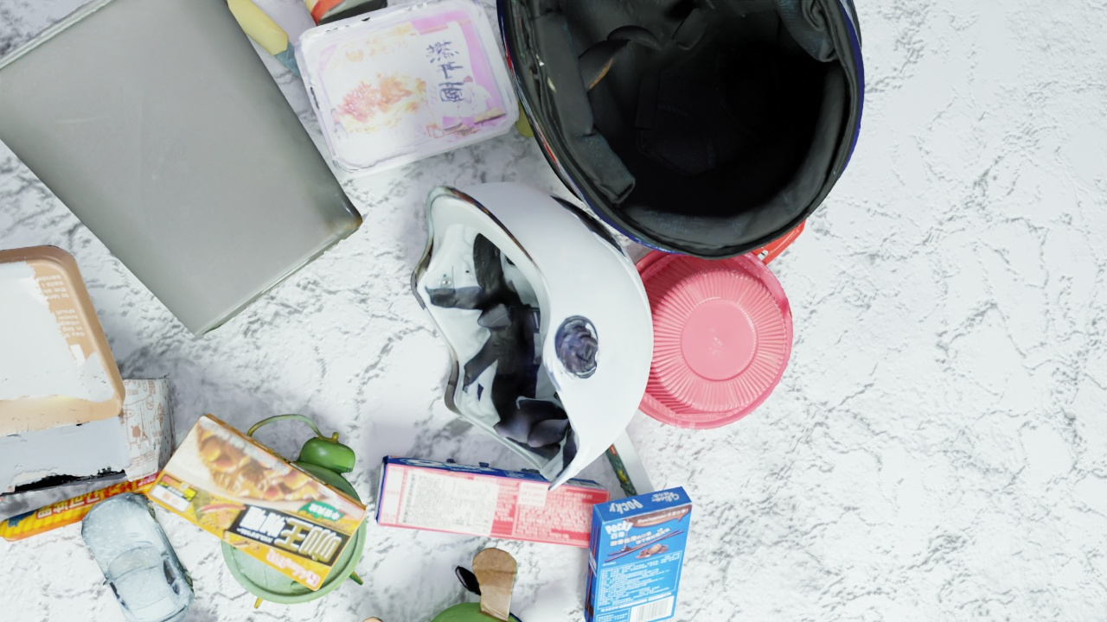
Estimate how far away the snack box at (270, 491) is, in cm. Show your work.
Edges: (174, 452), (344, 548)
True span ≈ 15.7 cm
Span in the image = √((344 - 174)² + (548 - 452)²) = 195 px
Focal length ≈ 790 px
Depth = focal length × true span / span in the image = 790 × 15.7 / 195 = 63.6 cm
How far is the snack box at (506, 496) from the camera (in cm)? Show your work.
Edges: (381, 475), (607, 500)
True span ≈ 20.7 cm
Span in the image = √((607 - 381)² + (500 - 475)²) = 227 px
Depth = focal length × true span / span in the image = 790 × 20.7 / 227 = 72.0 cm
